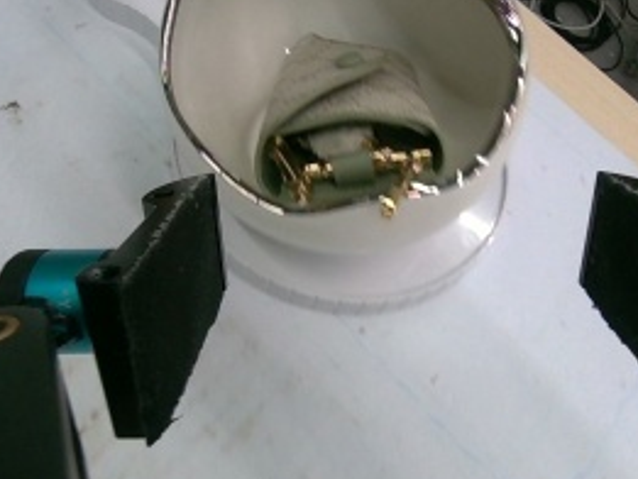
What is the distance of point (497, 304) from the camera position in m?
0.249

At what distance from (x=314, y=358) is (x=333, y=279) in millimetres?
34

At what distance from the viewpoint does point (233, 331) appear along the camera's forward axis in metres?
0.223

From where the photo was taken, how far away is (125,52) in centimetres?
27.6

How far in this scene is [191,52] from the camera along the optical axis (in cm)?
20.2

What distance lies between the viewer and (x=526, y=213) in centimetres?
27.5

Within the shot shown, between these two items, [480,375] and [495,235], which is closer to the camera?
[480,375]

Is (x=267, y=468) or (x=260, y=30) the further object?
(x=260, y=30)

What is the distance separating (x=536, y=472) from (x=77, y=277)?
0.211 m

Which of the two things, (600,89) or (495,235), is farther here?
(600,89)

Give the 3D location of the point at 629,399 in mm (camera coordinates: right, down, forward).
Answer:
(147, 76, 239)

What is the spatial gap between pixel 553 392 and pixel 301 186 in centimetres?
14.8

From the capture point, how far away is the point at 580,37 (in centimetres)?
137.7

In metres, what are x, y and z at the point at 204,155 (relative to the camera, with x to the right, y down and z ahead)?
(-0.037, -0.027, 0.175)

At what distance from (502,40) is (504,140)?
3.6 cm

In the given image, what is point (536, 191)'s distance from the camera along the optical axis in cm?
28.3

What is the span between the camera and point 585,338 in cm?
24.9
